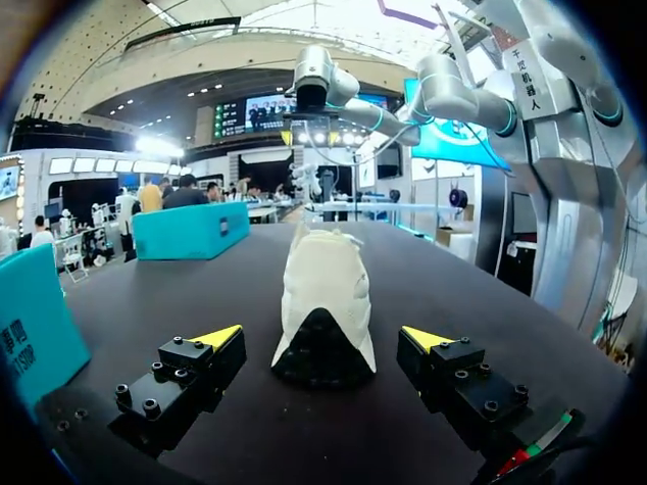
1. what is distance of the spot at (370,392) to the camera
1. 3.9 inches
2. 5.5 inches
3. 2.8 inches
2. 5.5 inches
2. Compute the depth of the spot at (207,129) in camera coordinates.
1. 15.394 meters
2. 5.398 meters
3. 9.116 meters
2. 5.398 meters
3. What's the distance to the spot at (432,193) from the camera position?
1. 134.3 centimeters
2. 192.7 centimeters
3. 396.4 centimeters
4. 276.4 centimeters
3. 396.4 centimeters
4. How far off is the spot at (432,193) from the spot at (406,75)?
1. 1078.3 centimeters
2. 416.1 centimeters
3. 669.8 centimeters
2. 416.1 centimeters
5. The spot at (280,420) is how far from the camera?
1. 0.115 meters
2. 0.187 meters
1. 0.115 meters
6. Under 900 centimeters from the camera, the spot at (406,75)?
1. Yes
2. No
1. Yes
